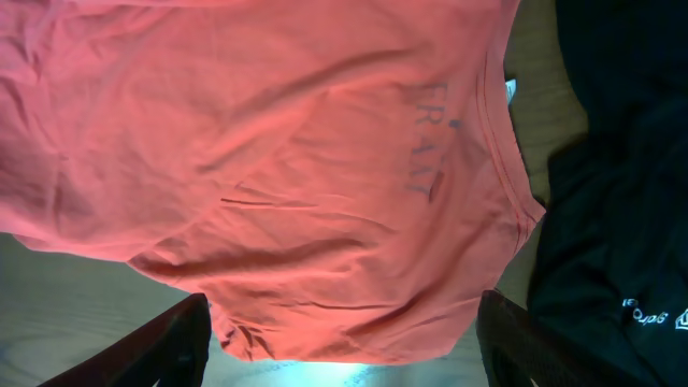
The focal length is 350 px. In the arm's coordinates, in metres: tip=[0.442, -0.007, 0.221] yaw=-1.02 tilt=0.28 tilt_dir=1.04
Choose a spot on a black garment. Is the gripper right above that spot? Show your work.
Black garment: at (607, 297)
Spot straight below the gripper: (376, 185)
Error right in the picture ≈ 0.195 m
Error up in the picture ≈ -0.086 m
Picture right, in the arm's axes = (cos(yaw), sin(yaw)) = (cos(-1.02), sin(-1.02)) = (0.523, -0.852)
Picture up, in the arm's axes = (-sin(yaw), cos(yaw)) = (0.852, 0.523)
Move = error right · picture right + error up · picture up = 0.195 · (0.523, -0.852) + (-0.086) · (0.852, 0.523) = (0.029, -0.211) m
New position = tip + move = (0.442, -0.007) + (0.029, -0.211) = (0.471, -0.218) m
Length of the move = √(0.029² + (-0.211)²) = 0.213 m
Lined up (within 0.02 m)? 0.213 ≥ 0.02, so no
